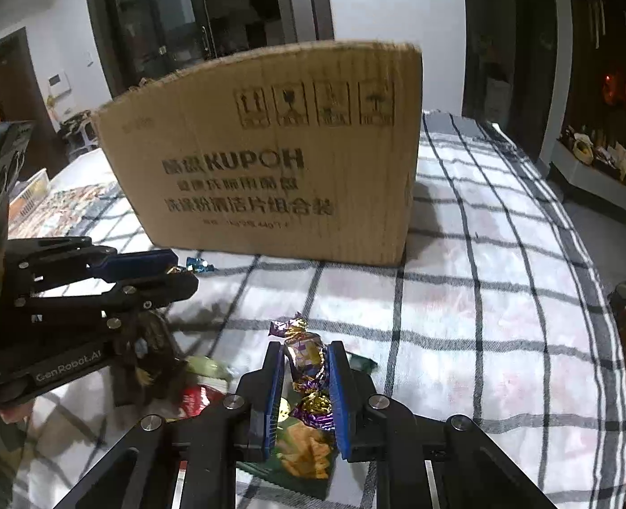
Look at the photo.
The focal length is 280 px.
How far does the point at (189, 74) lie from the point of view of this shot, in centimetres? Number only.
12
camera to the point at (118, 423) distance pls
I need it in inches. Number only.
5
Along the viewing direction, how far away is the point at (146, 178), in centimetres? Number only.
18
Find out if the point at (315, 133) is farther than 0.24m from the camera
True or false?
false
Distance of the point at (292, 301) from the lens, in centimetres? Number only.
19
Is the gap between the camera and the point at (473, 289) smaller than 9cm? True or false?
false
